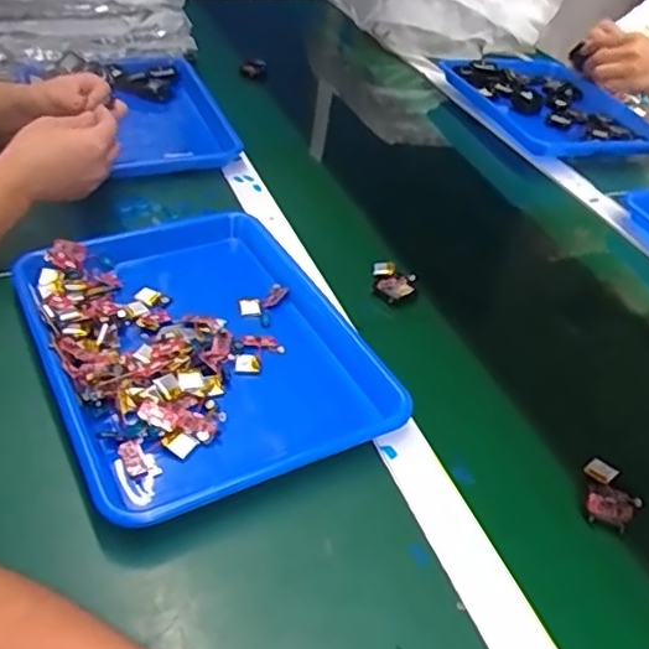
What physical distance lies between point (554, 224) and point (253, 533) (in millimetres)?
737

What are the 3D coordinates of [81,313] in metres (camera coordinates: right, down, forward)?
(-0.212, -0.009, 0.606)

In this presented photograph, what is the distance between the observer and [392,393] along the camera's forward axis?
21.39 inches

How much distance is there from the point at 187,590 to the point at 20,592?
10.5cm

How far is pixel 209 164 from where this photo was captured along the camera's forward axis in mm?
840

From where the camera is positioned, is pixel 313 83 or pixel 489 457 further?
pixel 313 83

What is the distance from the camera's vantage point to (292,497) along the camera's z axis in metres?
0.49

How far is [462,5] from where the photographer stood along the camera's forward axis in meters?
1.22

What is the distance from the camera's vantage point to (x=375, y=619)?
1.446 ft

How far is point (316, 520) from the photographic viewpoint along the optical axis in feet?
1.59

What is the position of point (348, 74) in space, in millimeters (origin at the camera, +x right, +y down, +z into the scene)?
(51, -525, 1461)

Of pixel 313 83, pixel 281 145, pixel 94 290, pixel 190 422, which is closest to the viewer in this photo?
pixel 190 422

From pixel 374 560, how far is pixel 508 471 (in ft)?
0.45

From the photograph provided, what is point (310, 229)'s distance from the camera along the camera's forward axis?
1.68m

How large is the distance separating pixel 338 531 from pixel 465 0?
109.6 centimetres

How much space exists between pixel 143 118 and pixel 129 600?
77.4cm

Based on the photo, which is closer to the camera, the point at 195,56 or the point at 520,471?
the point at 520,471

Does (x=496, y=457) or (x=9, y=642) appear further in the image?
(x=496, y=457)

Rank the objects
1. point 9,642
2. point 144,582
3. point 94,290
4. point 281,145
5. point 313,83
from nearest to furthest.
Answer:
point 9,642 < point 144,582 < point 94,290 < point 281,145 < point 313,83

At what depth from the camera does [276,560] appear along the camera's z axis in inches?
18.11

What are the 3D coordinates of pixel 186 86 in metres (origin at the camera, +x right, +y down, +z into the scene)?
(-0.217, -0.375, 1.091)

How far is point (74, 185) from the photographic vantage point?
662mm

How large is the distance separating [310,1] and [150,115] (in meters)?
0.67
